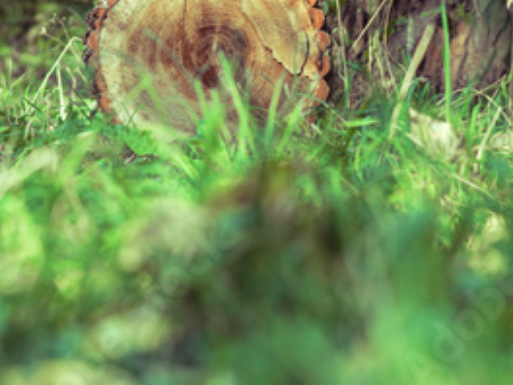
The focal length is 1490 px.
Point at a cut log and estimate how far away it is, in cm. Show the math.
Position in the image: (206, 35)
Edges: (86, 49), (323, 22)
Size in pixels = sqrt((323 - 86)^2 + (49 - 22)^2) = 239 px
Real size: about 35.0 cm
Distance from the camera = focal length * real size / size in pixels = 1490 * 35.0 / 239 = 218.2 cm
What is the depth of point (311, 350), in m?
1.284
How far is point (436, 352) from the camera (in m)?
1.292
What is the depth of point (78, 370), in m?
1.308
